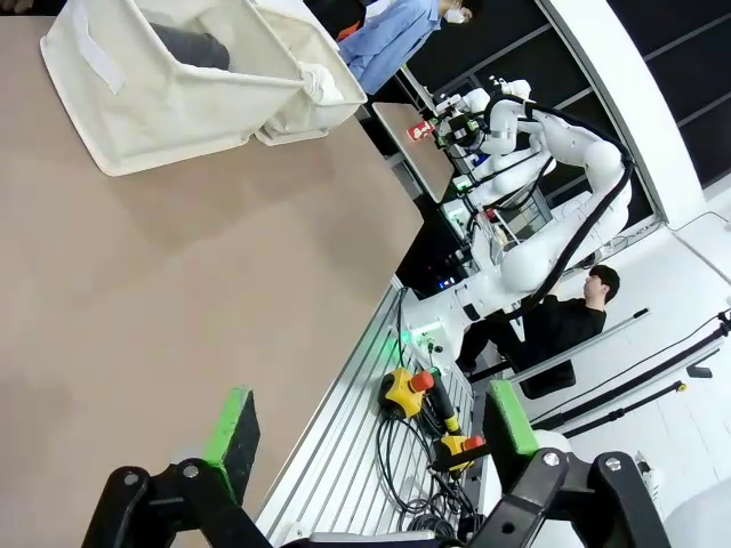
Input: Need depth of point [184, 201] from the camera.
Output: Roughly 41.9 centimetres from the viewpoint.
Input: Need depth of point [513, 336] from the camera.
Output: Roughly 227.3 centimetres from the viewpoint.
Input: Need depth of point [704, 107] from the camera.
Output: Roughly 281.3 centimetres from the viewpoint.
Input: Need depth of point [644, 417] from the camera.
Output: Roughly 214.4 centimetres from the viewpoint.
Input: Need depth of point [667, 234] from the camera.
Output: Roughly 324.8 centimetres from the viewpoint.
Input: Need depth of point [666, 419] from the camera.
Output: Roughly 200.0 centimetres from the viewpoint.
